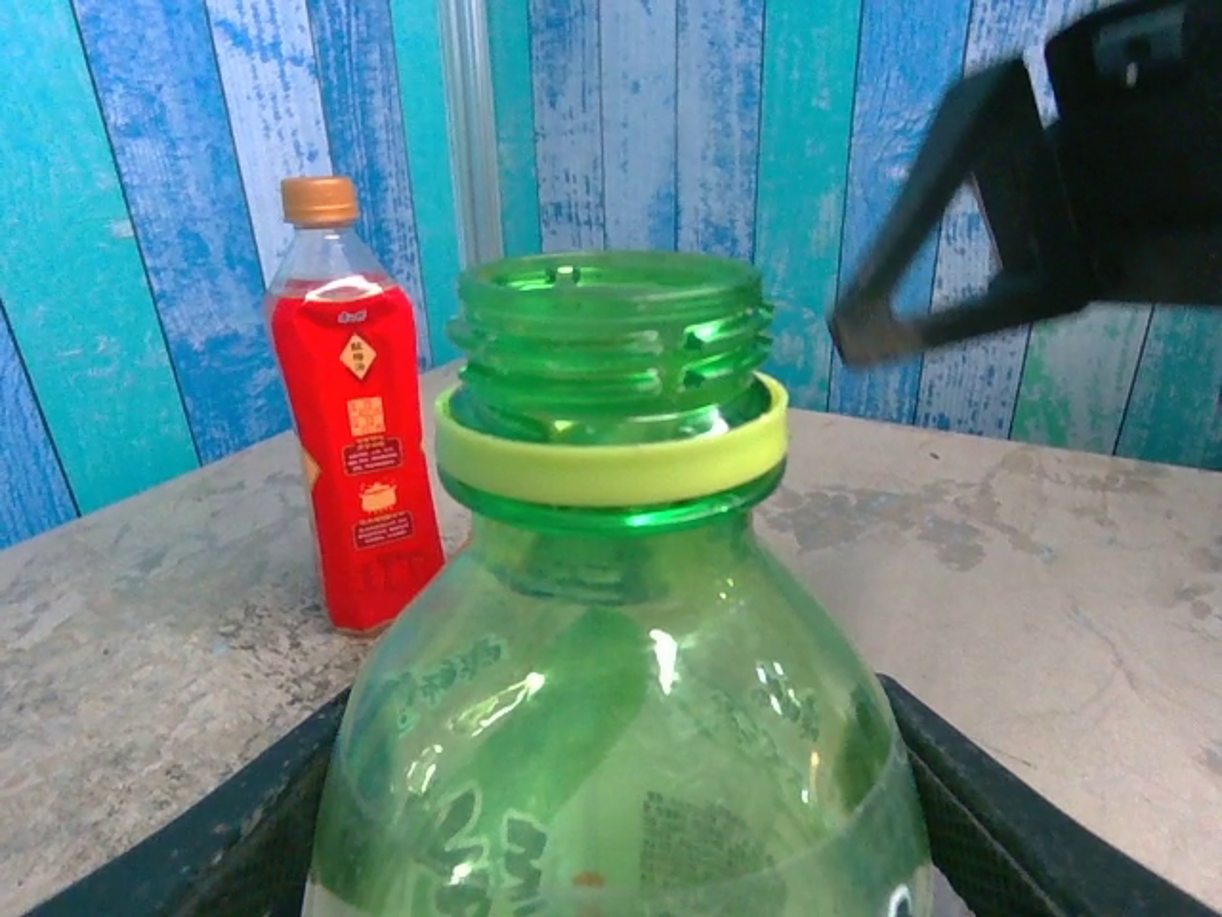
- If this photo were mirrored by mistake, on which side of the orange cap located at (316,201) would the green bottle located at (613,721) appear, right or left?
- left
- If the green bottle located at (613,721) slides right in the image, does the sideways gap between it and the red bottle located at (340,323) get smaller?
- no
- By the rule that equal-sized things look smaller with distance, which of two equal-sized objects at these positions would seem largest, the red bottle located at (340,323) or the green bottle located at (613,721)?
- the green bottle
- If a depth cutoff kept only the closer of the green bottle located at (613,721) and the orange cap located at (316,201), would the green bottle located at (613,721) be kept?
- yes
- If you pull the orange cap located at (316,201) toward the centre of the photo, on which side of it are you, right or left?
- right
